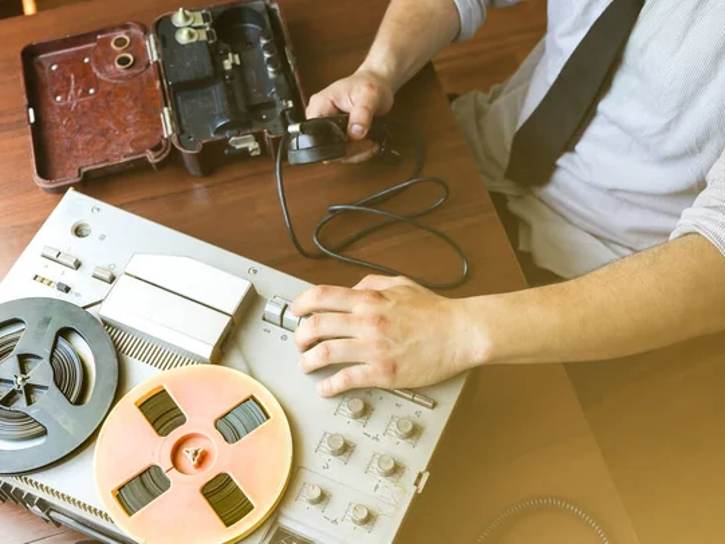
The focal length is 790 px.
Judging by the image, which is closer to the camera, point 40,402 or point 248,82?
point 40,402

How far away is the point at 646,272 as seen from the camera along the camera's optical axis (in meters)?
0.85

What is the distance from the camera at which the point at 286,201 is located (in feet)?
3.41

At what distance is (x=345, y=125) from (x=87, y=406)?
47 cm

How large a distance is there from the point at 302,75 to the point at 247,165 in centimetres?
17

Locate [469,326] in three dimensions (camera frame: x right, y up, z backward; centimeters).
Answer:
(11, -6, -84)

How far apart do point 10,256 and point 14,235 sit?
0.10ft

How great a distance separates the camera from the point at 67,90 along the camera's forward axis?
1.09 metres

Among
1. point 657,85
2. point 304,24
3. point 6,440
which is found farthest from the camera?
point 304,24

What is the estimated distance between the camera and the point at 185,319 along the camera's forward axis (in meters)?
0.81

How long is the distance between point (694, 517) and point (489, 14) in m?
1.29

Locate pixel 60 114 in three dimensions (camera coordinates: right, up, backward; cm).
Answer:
(-40, 21, -107)

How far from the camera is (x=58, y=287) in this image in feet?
2.78

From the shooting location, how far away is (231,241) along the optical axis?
1019mm

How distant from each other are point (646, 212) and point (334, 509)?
0.61 meters

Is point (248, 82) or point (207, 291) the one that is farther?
point (248, 82)

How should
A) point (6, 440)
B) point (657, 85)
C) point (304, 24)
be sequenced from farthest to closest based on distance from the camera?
point (304, 24) → point (657, 85) → point (6, 440)

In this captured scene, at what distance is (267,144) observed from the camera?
104 cm

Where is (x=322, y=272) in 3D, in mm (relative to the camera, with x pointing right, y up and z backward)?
(-50, -1, -988)

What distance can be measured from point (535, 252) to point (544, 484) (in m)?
0.41

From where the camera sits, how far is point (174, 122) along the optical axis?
1.04m

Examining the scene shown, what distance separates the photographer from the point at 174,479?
749mm

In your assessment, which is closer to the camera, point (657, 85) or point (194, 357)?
point (194, 357)
